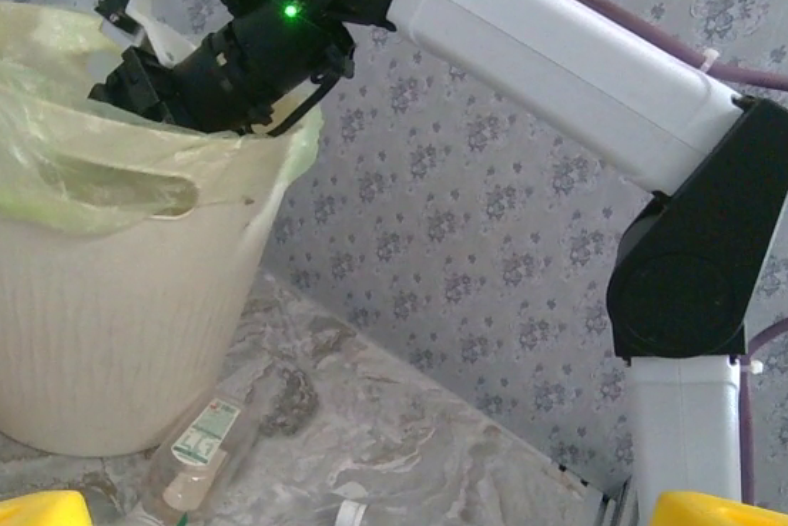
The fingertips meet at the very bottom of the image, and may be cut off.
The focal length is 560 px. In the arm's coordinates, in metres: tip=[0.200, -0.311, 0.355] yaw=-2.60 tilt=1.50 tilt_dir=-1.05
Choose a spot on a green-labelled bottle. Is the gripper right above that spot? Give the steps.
Green-labelled bottle: at (188, 462)
Going straight down, the gripper lands: below the image
Error right in the image ≈ -0.054 m
Error up in the image ≈ 0.251 m
Image right, in the arm's axes = (cos(yaw), sin(yaw)) = (cos(-2.60), sin(-2.60)) = (-0.857, -0.516)
Image up, in the arm's axes = (-sin(yaw), cos(yaw)) = (0.516, -0.857)
Move = error right × image right + error up × image up = -0.054 × (-0.857, -0.516) + 0.251 × (0.516, -0.857) = (0.176, -0.187) m
Target = tip + move = (0.200, -0.311) + (0.176, -0.187) = (0.376, -0.498) m
Distance to move = √(0.176² + (-0.187)²) = 0.257 m
Lined up (within 0.02 m)? 0.257 ≥ 0.02, so no
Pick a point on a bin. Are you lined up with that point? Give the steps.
Bin: at (83, 327)
Going straight down, the gripper lands: below the image
Error right in the image ≈ -0.147 m
Error up in the image ≈ 0.264 m
Image right, in the arm's axes = (cos(yaw), sin(yaw)) = (cos(-2.60), sin(-2.60)) = (-0.857, -0.516)
Image up, in the arm's axes = (-sin(yaw), cos(yaw)) = (0.516, -0.857)
Move = error right × image right + error up × image up = -0.147 × (-0.857, -0.516) + 0.264 × (0.516, -0.857) = (0.262, -0.150) m
Target = tip + move = (0.200, -0.311) + (0.262, -0.150) = (0.462, -0.461) m
Distance to move = √(0.262² + (-0.150)²) = 0.302 m
Lined up (within 0.02 m)? 0.302 ≥ 0.02, so no
